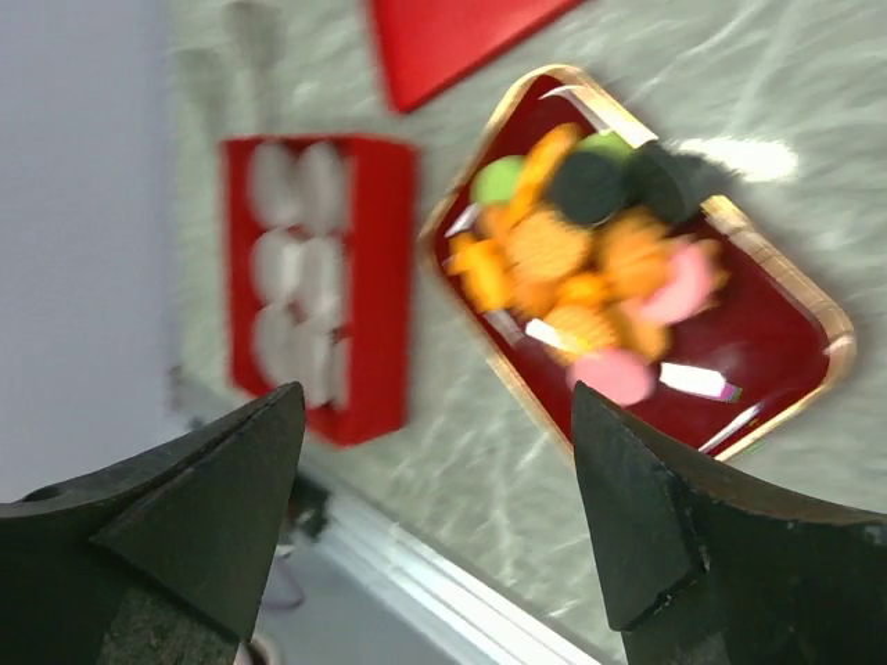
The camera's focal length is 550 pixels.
If the left and right halves of the photo were swapped, would the pink cookie near [617, 373] end up in the right half?
A: no
B: yes
Answer:
A: no
Relative to the pink cookie near [617, 373], does the gripper go toward or away from it when sliding slightly left in the camera's view?
A: toward
B: away from
Answer:
B: away from
